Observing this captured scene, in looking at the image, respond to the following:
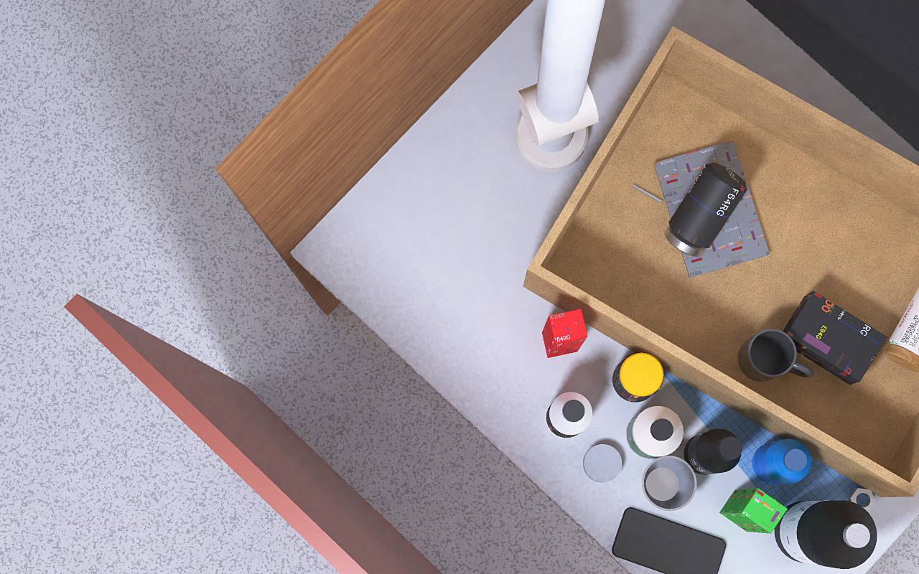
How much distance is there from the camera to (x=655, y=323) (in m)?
2.291

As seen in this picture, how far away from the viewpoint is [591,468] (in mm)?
2240

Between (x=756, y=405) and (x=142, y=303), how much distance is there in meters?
1.363

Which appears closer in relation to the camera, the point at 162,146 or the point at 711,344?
the point at 711,344

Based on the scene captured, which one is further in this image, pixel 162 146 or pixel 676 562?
pixel 162 146

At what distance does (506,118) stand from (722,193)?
1.155ft

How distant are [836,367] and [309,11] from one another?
1.377 metres

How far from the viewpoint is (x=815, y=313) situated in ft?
7.307

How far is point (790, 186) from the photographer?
2.319 m

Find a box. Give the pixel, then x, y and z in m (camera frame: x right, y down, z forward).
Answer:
(753, 510), at (0.389, 0.296, 2.070)

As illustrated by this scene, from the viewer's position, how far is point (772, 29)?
2.356 m

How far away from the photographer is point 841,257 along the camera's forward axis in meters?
2.303

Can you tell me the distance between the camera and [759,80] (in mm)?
2170

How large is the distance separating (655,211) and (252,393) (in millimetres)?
970

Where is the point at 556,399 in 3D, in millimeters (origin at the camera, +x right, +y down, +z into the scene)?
(134, 155, 2152)

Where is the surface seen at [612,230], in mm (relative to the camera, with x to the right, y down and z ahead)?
(226, -83, 2311)

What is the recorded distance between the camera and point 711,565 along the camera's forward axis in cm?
223.7

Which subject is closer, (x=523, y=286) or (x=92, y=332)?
(x=92, y=332)
